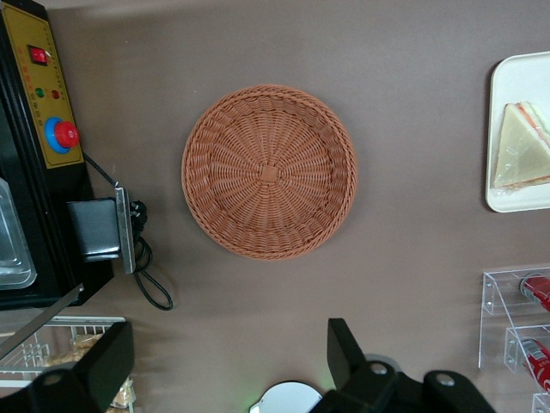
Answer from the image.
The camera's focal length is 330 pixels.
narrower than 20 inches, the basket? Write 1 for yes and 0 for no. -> 1
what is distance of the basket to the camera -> 23.2 inches
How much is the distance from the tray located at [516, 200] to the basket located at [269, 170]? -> 17.8 inches
